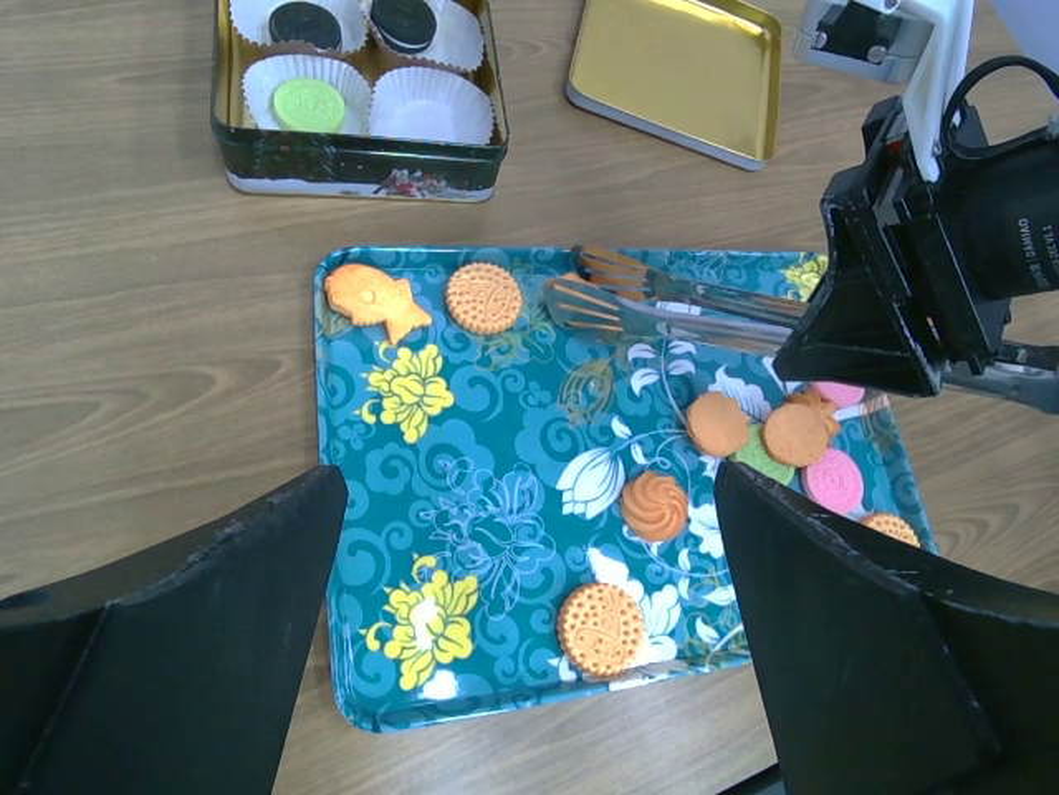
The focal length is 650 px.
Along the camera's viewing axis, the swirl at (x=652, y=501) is 15 in out.
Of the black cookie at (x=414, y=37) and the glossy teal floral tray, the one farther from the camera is the black cookie.
